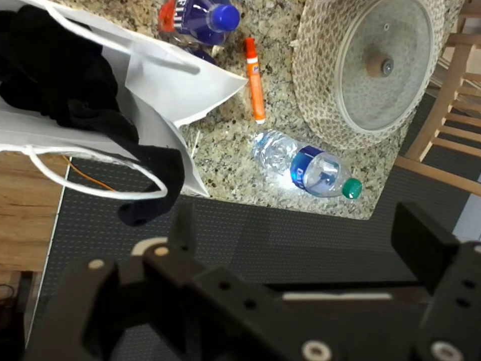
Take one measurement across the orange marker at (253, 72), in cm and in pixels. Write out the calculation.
Real span ≈ 13.0 cm
Edge pixels: (249, 37), (260, 124)
Apparent span = √((260 − 249)² + (124 − 37)²) = 88 px
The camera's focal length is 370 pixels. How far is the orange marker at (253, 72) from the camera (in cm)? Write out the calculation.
Distance from the camera = focal length × real span ÷ apparent span = 370 × 13.0 ÷ 88 = 54.7 cm
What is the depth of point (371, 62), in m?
0.66
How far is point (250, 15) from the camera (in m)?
0.53
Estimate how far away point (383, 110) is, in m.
0.72
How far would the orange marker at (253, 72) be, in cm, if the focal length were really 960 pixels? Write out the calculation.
Distance from the camera = focal length × real span ÷ apparent span = 960 × 13.0 ÷ 88 = 141.8 cm
